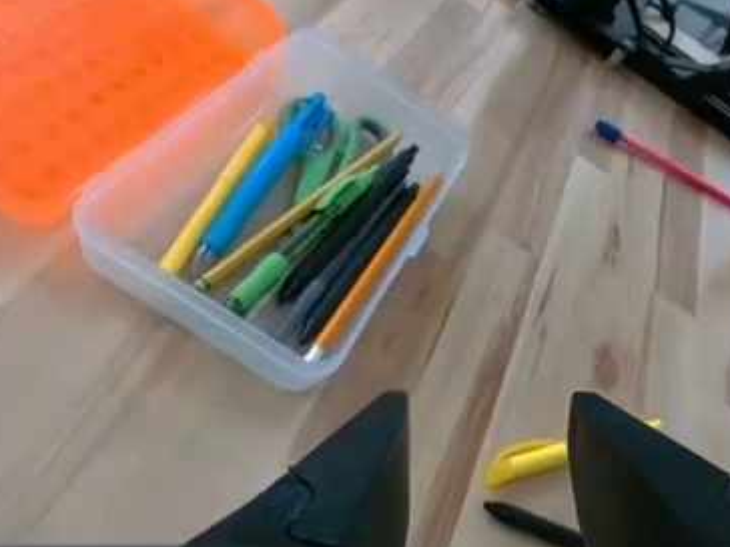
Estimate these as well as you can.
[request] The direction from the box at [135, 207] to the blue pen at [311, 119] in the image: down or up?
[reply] up
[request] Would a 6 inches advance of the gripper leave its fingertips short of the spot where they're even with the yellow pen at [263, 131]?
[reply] yes
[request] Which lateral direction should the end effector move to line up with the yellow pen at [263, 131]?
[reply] left
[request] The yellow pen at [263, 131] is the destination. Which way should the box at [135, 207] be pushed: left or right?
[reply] right
